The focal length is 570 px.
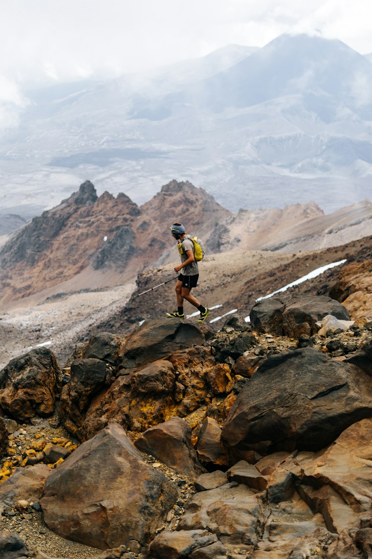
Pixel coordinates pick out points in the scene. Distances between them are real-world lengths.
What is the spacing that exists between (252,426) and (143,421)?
325 cm

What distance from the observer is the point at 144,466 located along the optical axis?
413 inches

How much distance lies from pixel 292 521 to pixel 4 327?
60359 mm

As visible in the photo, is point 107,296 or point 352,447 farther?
point 107,296

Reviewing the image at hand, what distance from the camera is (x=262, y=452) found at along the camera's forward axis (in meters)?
10.9

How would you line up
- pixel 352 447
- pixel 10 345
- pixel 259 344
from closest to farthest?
pixel 352 447 → pixel 259 344 → pixel 10 345

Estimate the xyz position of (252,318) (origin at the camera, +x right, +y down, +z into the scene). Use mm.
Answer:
(1788, 1049, 15373)

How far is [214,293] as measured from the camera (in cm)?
5144

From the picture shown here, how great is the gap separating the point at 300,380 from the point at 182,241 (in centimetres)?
552

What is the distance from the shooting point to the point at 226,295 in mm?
49360

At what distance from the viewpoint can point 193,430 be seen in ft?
41.6

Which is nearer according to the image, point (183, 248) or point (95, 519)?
point (95, 519)

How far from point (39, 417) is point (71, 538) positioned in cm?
549

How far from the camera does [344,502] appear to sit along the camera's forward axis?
28.4ft

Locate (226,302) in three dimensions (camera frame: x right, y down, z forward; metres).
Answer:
(3.31, 1.84, 46.72)

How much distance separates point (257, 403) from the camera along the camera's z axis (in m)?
11.1

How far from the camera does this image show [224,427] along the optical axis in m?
11.5

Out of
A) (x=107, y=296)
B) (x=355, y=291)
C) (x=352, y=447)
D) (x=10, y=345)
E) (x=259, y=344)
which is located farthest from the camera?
(x=107, y=296)

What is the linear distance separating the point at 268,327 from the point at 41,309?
223 ft

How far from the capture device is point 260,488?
10060 millimetres

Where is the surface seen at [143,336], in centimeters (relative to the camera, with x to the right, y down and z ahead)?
(-113, 150, 1515)

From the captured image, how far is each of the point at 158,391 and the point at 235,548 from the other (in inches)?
204

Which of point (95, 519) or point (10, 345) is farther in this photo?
point (10, 345)
